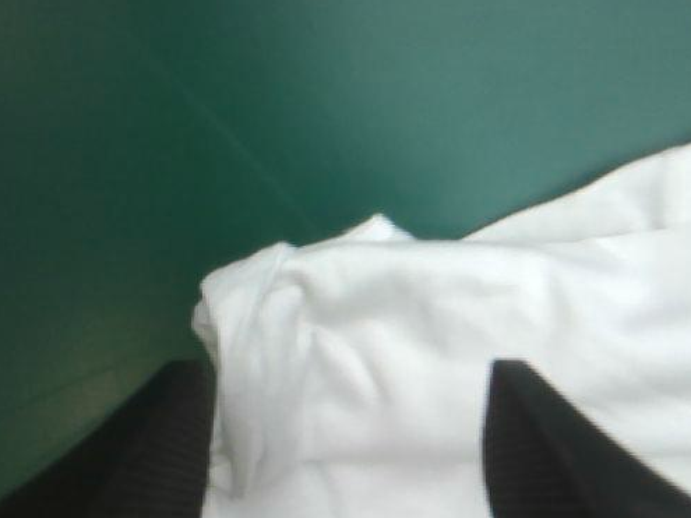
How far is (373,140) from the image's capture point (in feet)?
0.711

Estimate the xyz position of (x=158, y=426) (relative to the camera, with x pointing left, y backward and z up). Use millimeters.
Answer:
(25, -93, -22)

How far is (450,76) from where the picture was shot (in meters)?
0.212

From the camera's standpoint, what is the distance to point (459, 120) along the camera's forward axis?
214mm

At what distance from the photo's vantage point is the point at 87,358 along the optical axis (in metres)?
0.232

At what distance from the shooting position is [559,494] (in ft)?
0.282

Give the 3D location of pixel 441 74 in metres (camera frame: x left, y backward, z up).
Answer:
(-0.030, -0.212, 0.057)

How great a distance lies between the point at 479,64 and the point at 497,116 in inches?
0.66

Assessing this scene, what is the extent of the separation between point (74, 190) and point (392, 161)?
0.104 meters

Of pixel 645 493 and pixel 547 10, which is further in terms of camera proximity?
pixel 547 10

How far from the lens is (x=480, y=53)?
211mm

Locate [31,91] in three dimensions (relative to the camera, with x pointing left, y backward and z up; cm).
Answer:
(10.1, -22.2, 5.4)

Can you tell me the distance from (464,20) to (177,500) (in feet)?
0.540

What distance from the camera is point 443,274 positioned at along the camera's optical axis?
0.691 ft

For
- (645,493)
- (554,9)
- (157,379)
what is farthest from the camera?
(554,9)

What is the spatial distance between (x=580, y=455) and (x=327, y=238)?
0.142m

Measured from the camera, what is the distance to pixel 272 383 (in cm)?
22.6

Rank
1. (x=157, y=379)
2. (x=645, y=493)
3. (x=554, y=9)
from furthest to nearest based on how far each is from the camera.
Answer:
(x=554, y=9)
(x=157, y=379)
(x=645, y=493)

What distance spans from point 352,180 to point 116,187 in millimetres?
77

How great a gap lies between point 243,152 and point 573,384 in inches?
4.95

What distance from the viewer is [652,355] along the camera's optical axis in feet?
0.705

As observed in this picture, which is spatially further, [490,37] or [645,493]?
[490,37]
